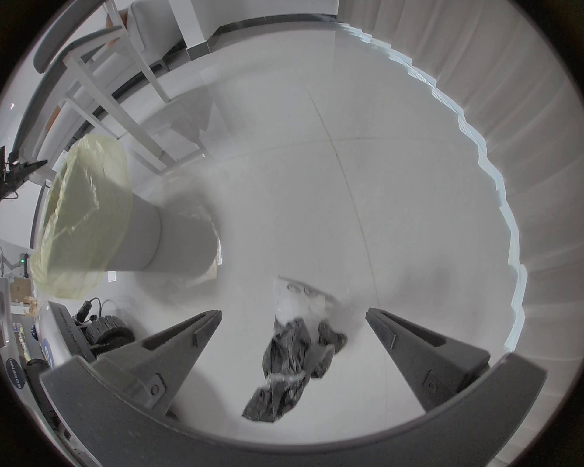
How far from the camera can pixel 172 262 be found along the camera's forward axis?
29.8cm

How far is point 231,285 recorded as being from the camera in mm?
283

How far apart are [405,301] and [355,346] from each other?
13.5 centimetres

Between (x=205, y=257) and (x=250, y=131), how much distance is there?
0.330 m

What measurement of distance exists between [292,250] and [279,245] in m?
0.025

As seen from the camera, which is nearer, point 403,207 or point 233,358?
point 233,358

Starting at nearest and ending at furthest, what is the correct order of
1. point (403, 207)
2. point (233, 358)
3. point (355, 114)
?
point (233, 358), point (403, 207), point (355, 114)

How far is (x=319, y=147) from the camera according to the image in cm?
34.1

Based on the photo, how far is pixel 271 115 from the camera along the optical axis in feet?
1.221

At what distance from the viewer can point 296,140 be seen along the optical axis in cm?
34.7

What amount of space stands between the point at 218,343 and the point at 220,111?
61.9cm

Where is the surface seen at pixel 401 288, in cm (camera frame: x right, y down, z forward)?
(22.1, 11.0, 26.7)

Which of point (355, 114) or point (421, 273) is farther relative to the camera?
point (355, 114)

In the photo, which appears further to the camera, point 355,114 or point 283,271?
point 355,114

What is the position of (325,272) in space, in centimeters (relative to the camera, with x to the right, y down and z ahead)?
(6.2, 7.0, 28.2)

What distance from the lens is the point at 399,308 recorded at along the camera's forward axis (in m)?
0.259

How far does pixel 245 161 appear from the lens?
0.340 meters

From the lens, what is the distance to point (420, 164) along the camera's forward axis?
0.326m

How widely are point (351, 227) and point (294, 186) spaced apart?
14.4 cm

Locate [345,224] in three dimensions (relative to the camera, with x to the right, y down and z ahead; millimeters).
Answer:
(104, -18, 299)

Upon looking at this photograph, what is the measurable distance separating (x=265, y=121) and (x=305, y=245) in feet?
1.136

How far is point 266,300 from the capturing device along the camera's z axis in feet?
0.903

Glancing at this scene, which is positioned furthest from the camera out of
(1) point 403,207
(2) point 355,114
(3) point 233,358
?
(2) point 355,114
